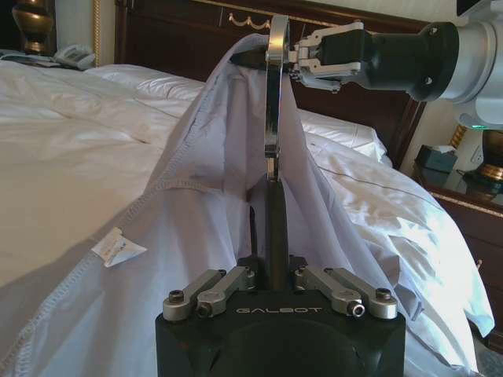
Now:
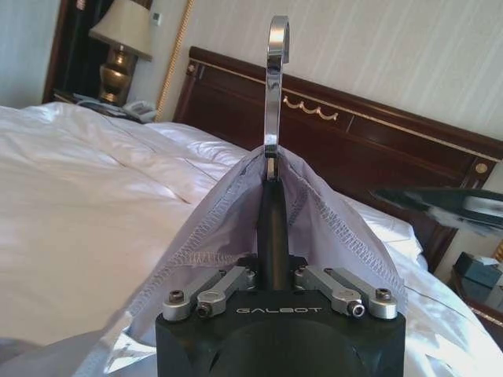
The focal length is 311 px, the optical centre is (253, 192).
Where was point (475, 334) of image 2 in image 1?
[431, 211]
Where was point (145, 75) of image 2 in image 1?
[68, 14]
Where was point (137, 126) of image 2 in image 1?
[76, 73]
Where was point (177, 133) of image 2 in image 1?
[122, 74]
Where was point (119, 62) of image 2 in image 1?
[32, 1]
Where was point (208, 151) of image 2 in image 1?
[160, 88]
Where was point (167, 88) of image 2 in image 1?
[99, 25]
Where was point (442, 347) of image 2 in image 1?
[403, 227]
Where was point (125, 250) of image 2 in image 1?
[88, 197]
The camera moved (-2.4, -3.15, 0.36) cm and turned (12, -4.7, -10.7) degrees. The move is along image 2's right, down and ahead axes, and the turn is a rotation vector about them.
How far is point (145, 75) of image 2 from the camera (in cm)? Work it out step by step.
Same point in image 1: (68, 14)
Lens distortion: small
With the camera's turn undone = (68, 14) rotated by (-12, 4.7, 10.7) degrees = (142, 73)
Shift in x = 142 - 145 = -3 px, too small to triangulate
Depth ≈ 247.4 cm
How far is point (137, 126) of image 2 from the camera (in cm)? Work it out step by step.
Same point in image 1: (76, 73)
Lens distortion: small
With the camera's turn undone = (76, 73) rotated by (-12, 4.7, 10.7) degrees = (134, 121)
Shift in y = 121 - 126 = -5 px, too small to triangulate
Depth ≈ 153.4 cm
